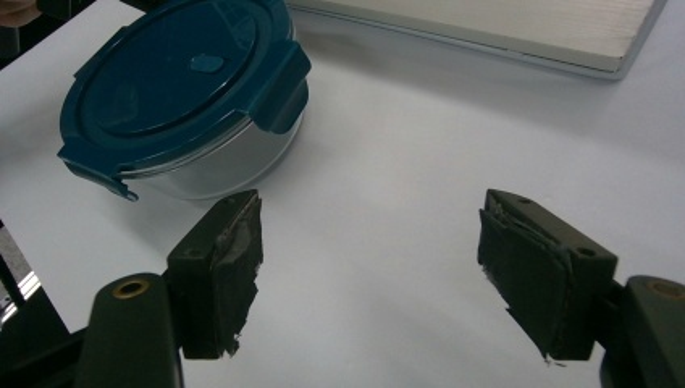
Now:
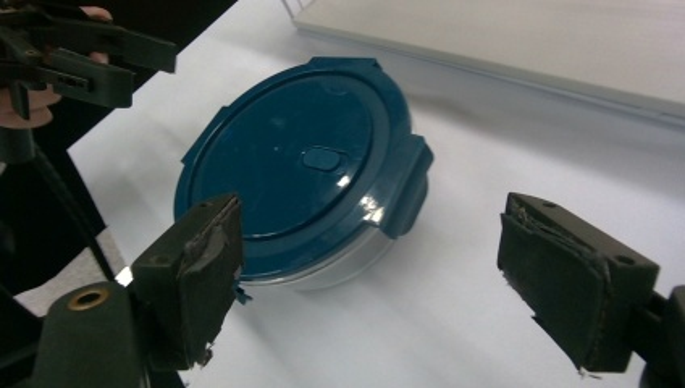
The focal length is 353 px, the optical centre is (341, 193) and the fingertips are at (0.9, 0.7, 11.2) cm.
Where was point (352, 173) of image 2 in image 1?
[233, 74]
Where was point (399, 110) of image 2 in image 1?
[281, 19]
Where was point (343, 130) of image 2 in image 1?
[230, 39]
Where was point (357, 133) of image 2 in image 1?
[242, 41]
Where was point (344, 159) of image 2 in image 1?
[228, 63]
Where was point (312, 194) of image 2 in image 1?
[195, 94]
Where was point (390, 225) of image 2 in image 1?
[260, 116]
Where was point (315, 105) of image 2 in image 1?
[207, 20]
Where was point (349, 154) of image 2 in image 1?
[232, 58]
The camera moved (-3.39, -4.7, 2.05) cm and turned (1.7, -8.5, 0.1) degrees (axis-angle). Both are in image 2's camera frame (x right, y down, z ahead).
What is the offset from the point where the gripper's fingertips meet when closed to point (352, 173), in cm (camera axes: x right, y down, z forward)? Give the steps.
In image 1: (233, 74)
Lens distortion: small
With the camera's turn undone = (233, 74) rotated by (-1.7, 8.5, -0.1) degrees = (289, 89)
Disparity in y = 89 − 173 = -84 px
Pixels from centre = 89 − 193 = -104 px
Depth = (focal length × move down − pixels from centre × move ahead) ÷ disparity = (353 × (-4.7) − (-104) × 2.05) ÷ (-84) = (-1659.1 − (-213.2)) ÷ (-84) = -1445.9 ÷ (-84) = 17.2 cm
Right of the camera = (x − centre x) × depth ÷ focal length = (352 − 341) × 17.2 ÷ 353 = 0.5 cm
Down from the camera = (y − centre y) × depth ÷ focal length = (173 − 193) × 17.2 ÷ 353 = -1.0 cm
Offset = (right, down, depth) − fingertips = (0.5, -1.0, 17.2) − (0.9, 0.7, 11.2) = (-0.4, -1.7, 6.0) cm
Between the fingers? no
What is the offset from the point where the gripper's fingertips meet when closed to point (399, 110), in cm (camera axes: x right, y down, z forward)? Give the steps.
In image 1: (281, 19)
Lens distortion: small
With the camera's turn undone = (281, 19) rotated by (-1.7, 8.5, -0.1) degrees = (334, 34)
Disparity in y = 34 − 110 = -76 px
Pixels from centre = 34 − 193 = -159 px
Depth = (focal length × move down − pixels from centre × move ahead) ÷ disparity = (353 × (-4.7) − (-159) × 2.05) ÷ (-76) = (-1659.1 − (-325.95)) ÷ (-76) = -1333.15 ÷ (-76) = 17.5 cm
Right of the camera = (x − centre x) × depth ÷ focal length = (399 − 341) × 17.5 ÷ 353 = 2.9 cm
Down from the camera = (y − centre y) × depth ÷ focal length = (110 − 193) × 17.5 ÷ 353 = -4.1 cm
Offset = (right, down, depth) − fingertips = (2.9, -4.1, 17.5) − (0.9, 0.7, 11.2) = (2.0, -4.8, 6.3) cm
Between the fingers? no
